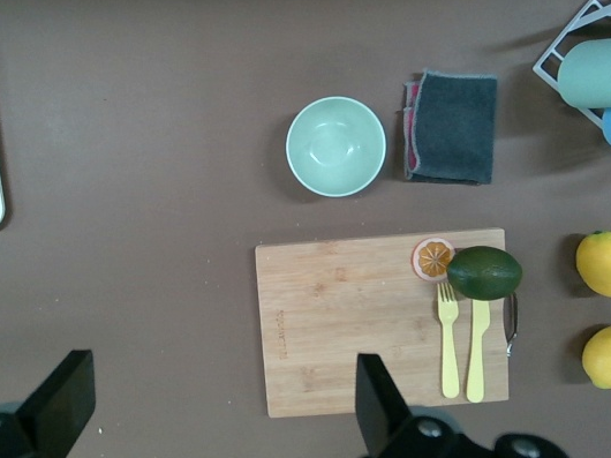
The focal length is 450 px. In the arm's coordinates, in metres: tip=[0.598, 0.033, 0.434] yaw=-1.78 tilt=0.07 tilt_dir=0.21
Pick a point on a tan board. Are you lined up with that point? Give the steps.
Tan board: pixel (339, 298)
Spot straight below the gripper: (256, 228)
Error right in the picture ≈ 0.109 m
Error up in the picture ≈ -0.092 m
Picture right, in the arm's axes = (cos(yaw), sin(yaw)) = (cos(-1.78), sin(-1.78)) = (-0.208, -0.978)
Picture up, in the arm's axes = (-sin(yaw), cos(yaw)) = (0.978, -0.208)
Move = error right × picture right + error up × picture up = 0.109 × (-0.208, -0.978) + (-0.092) × (0.978, -0.208) = (-0.113, -0.087) m
New position = tip + move = (0.598, 0.033) + (-0.113, -0.087) = (0.485, -0.054) m
Distance to move = √((-0.113)² + (-0.087)²) = 0.143 m
Lined up (within 0.02 m)? 0.143 ≥ 0.02, so no
